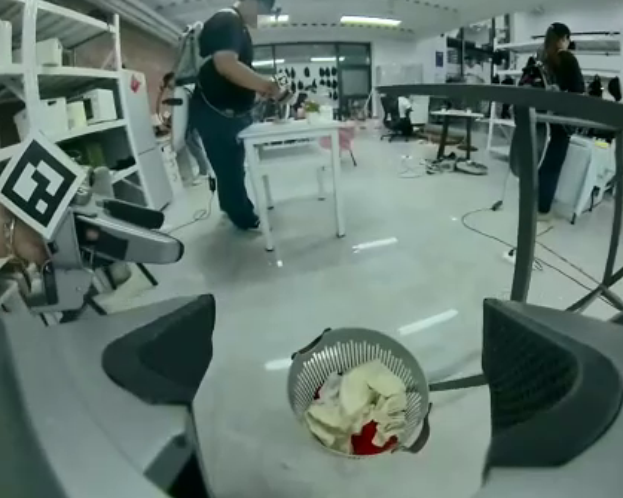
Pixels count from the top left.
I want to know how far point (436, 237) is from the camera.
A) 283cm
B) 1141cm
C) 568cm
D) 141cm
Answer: D
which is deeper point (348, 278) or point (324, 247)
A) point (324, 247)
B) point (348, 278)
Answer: A
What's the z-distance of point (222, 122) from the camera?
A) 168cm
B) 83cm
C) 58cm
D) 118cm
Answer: D
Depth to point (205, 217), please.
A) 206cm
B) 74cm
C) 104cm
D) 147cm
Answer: A
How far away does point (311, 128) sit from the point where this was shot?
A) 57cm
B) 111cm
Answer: B
